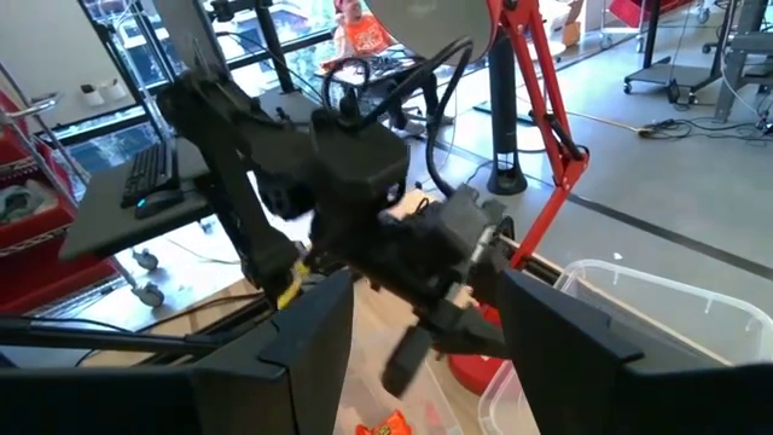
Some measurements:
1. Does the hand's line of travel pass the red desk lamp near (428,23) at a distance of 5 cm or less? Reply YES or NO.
NO.
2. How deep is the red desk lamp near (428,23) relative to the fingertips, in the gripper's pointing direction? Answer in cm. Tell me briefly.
Around 25.3 cm forward.
